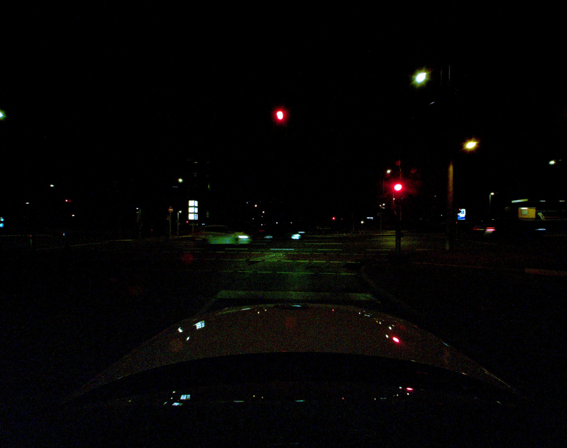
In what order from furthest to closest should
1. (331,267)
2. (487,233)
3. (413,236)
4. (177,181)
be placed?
(177,181), (413,236), (487,233), (331,267)

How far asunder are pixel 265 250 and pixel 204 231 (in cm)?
579

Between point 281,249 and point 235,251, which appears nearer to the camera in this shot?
point 235,251

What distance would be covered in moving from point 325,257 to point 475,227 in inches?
643

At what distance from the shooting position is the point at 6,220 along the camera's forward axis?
56.4 m

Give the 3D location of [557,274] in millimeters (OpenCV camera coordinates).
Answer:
(7081, 1332, 5558)

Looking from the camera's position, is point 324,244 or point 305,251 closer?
point 305,251

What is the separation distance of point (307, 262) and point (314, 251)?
12.8ft

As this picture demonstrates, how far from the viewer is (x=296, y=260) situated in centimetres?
927

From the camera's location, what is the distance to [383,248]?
44.9ft

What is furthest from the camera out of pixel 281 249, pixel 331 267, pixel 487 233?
pixel 487 233

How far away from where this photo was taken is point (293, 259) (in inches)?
375

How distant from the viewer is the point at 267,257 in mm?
9966

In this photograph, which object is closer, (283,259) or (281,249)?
(283,259)

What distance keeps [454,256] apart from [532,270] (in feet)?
9.46

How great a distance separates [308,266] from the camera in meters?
7.92

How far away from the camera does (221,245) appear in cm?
1633

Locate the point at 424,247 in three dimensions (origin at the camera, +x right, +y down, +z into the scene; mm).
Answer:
(8909, 1570, 13820)

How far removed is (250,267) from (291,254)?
344cm

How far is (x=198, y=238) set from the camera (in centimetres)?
1577

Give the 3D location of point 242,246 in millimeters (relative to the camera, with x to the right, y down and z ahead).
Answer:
(-3228, 1688, 15276)

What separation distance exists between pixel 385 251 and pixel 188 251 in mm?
11780

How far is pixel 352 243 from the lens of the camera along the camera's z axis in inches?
662
